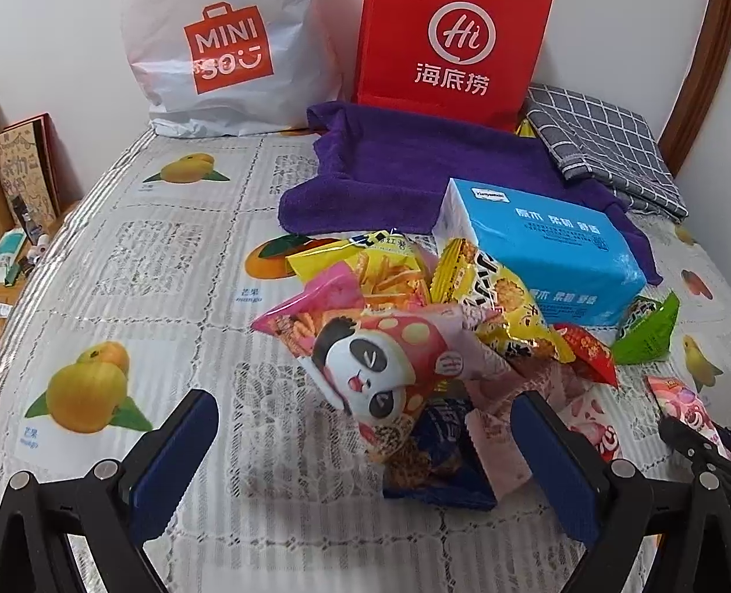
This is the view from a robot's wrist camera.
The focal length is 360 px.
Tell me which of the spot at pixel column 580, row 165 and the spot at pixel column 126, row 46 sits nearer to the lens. the spot at pixel column 126, row 46
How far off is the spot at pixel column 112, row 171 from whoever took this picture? 0.307 m
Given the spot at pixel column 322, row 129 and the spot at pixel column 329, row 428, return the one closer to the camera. the spot at pixel column 329, row 428
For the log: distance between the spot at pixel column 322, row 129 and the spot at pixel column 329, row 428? 0.362 m
